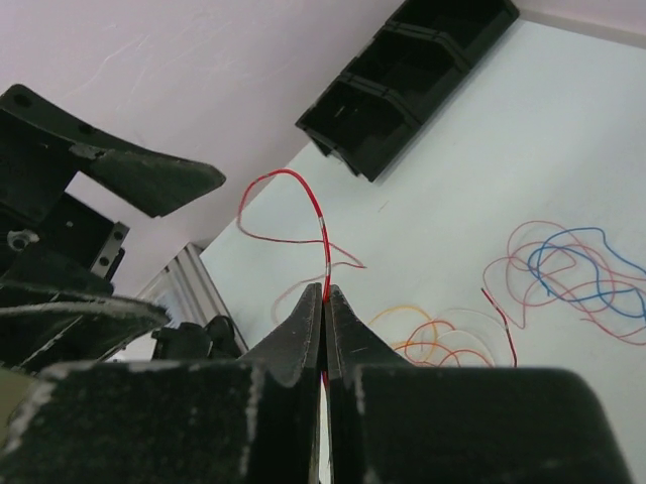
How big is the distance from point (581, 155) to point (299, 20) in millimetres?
498

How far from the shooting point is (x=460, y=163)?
588mm

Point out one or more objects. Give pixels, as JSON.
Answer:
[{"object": "red wire", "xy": [321, 217]}]

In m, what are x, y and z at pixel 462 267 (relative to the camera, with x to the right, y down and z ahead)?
(0.178, 0.030, 0.518)

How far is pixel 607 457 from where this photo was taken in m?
0.029

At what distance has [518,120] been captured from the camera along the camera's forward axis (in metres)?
0.571

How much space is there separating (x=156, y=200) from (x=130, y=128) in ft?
1.574

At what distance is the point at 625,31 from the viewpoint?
0.550m

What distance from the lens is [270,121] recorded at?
2.506 feet

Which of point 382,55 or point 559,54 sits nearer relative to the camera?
point 559,54

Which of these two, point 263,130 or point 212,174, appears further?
point 263,130

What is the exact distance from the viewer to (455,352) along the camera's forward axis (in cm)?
47.3

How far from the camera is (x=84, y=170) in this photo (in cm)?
23.2

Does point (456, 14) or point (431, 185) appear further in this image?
point (456, 14)

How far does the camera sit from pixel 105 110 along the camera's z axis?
1.984ft

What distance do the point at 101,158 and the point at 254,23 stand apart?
0.528 metres

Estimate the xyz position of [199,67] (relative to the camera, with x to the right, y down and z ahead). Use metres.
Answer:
(-0.209, -0.289, 0.638)

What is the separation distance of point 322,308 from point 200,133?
2.194ft
